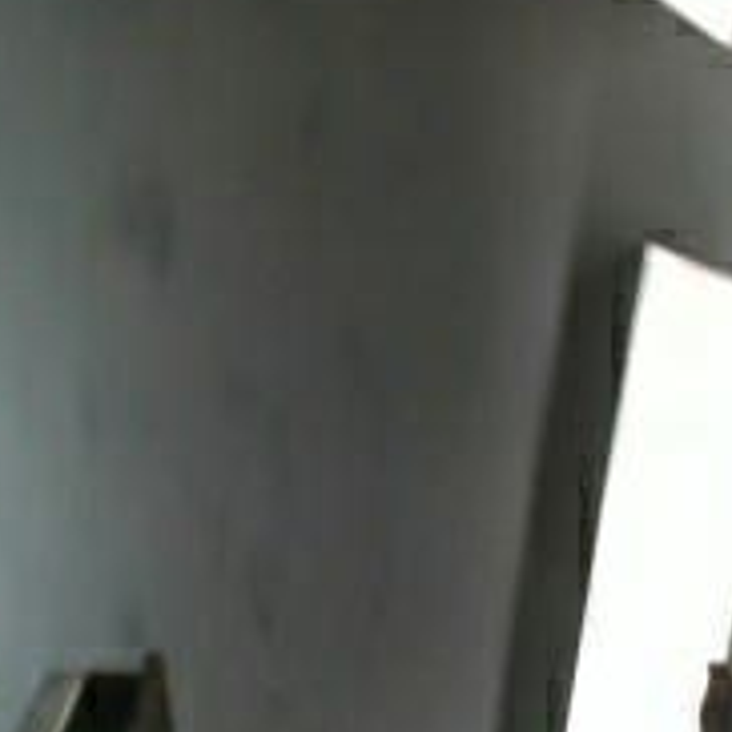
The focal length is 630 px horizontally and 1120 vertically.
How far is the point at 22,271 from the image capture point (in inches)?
6.85

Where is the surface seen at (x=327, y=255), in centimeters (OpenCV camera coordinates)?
(-1.0, -1.6, 16.8)

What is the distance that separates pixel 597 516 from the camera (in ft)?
0.561

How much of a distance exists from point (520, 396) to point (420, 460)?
0.095 feet

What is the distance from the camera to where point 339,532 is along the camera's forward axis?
0.178 meters

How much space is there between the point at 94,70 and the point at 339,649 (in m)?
0.109

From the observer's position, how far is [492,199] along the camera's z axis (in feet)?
0.534

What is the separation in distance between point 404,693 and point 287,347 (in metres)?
0.066

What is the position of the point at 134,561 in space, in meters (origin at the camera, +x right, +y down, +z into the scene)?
(-0.066, 0.031, 0.183)

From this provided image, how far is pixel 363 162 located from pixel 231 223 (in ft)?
0.118

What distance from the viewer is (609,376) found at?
0.546 ft

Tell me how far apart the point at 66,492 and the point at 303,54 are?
0.314 feet

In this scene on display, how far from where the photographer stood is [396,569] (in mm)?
178

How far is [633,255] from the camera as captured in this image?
0.162 m

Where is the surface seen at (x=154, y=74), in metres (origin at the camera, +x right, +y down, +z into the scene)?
(-0.053, -0.042, 0.165)

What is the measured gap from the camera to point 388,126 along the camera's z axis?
0.532ft

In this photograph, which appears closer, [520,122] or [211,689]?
[520,122]

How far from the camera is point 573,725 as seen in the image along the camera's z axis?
0.582 feet

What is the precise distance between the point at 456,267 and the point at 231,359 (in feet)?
0.204
